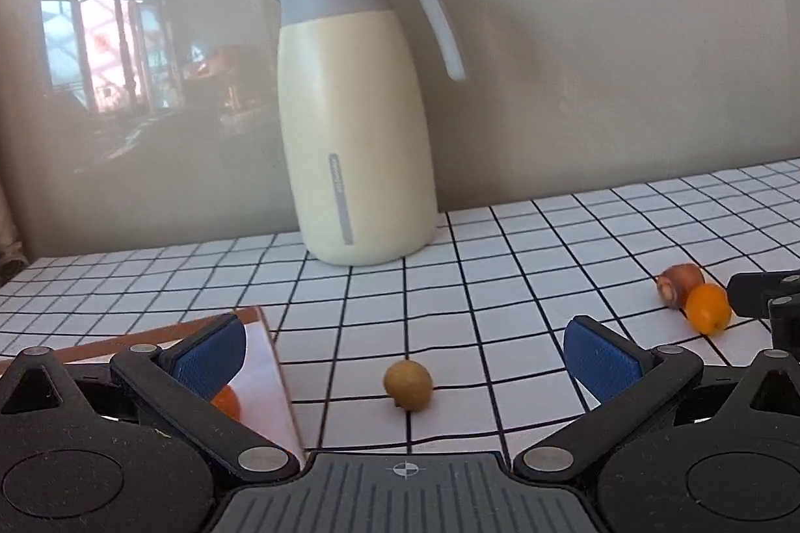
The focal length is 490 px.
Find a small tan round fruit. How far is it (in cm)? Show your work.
Pixel: (408, 382)
Edge pixels: (393, 398), (428, 371)
Size in the image = √((428 - 393)² + (398 - 371)²) = 44 px
True size ≈ 2.4 cm
Depth = focal length · true size / size in the image = 490 · 2.4 / 44 = 26.7 cm
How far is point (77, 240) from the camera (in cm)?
58.5
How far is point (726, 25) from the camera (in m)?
0.496
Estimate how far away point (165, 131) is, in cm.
54.2
